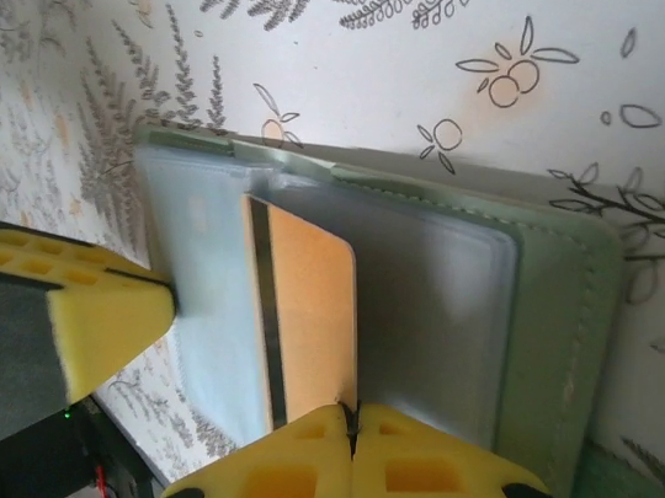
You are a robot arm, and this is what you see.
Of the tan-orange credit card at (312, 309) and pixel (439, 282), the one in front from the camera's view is pixel (439, 282).
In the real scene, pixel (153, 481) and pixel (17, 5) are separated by 284 mm, point to point.
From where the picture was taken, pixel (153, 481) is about 306 mm away.
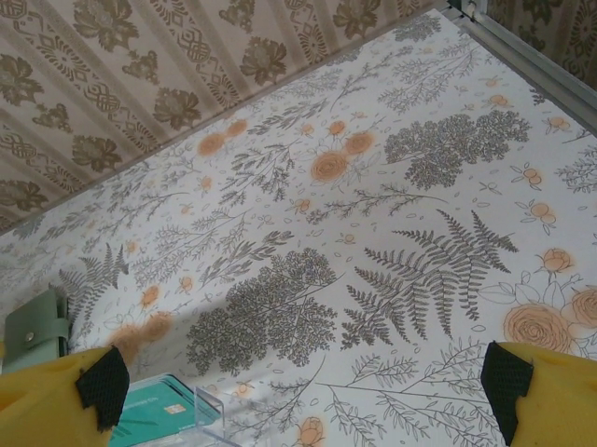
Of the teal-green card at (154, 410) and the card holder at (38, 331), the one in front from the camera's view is the teal-green card.
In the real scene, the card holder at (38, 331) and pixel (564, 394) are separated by 470 mm, point to point.
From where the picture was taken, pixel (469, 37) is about 418 mm away.
